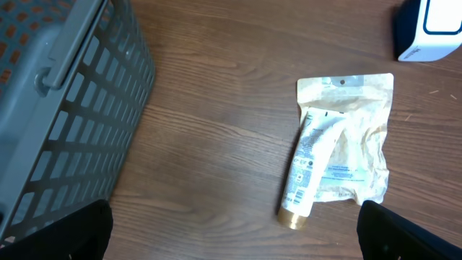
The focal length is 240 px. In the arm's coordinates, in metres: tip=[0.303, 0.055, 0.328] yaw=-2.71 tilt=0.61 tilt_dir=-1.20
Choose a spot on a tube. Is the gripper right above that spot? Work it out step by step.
Tube: at (325, 123)
Where the gripper would land: (222, 177)
Gap right in the picture ≈ 0.179 m
Gap up in the picture ≈ 0.098 m
Picture right, in the arm's axes = (cos(yaw), sin(yaw)) = (cos(-2.71), sin(-2.71)) = (-0.908, -0.418)
Picture up, in the arm's axes = (-sin(yaw), cos(yaw)) = (0.418, -0.908)
Move = gap right * picture right + gap up * picture up = 0.179 * (-0.908, -0.418) + 0.098 * (0.418, -0.908) = (-0.122, -0.164) m
Target = tip + move = (0.303, 0.055) + (-0.122, -0.164) = (0.181, -0.109) m
Distance to move = sqrt((-0.122)^2 + (-0.164)^2) = 0.204 m
Lined up (within 0.02 m)? 0.204 >= 0.02, so no
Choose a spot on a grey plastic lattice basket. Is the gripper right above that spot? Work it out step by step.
Grey plastic lattice basket: at (77, 63)
Where the gripper would land: (222, 177)
Gap right in the picture ≈ -0.122 m
Gap up in the picture ≈ 0.100 m
Picture right, in the arm's axes = (cos(yaw), sin(yaw)) = (cos(-2.71), sin(-2.71)) = (-0.908, -0.418)
Picture up, in the arm's axes = (-sin(yaw), cos(yaw)) = (0.418, -0.908)
Move = gap right * picture right + gap up * picture up = -0.122 * (-0.908, -0.418) + 0.100 * (0.418, -0.908) = (0.153, -0.040) m
Target = tip + move = (0.303, 0.055) + (0.153, -0.040) = (0.456, 0.015) m
Distance to move = sqrt(0.153^2 + (-0.040)^2) = 0.158 m
Lined up (within 0.02 m)? 0.158 >= 0.02, so no
